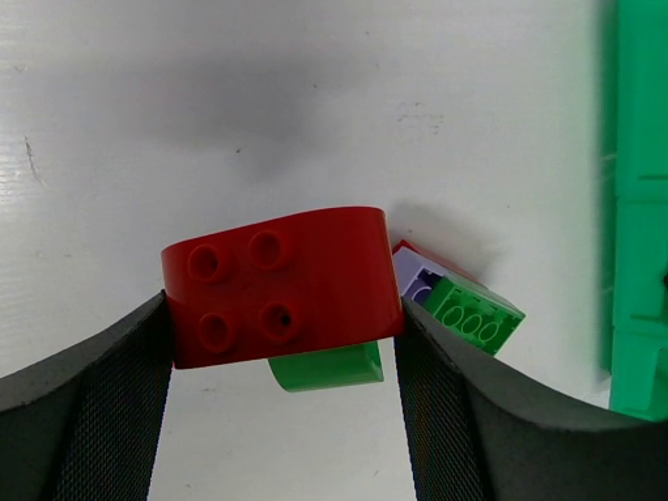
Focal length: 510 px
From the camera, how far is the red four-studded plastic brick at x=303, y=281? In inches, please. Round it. 5 in.
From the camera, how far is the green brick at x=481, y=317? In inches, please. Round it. 11 in.
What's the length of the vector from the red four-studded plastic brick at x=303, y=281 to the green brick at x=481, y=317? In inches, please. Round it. 7 in.
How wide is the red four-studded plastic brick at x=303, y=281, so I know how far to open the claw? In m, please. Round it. 0.03 m.
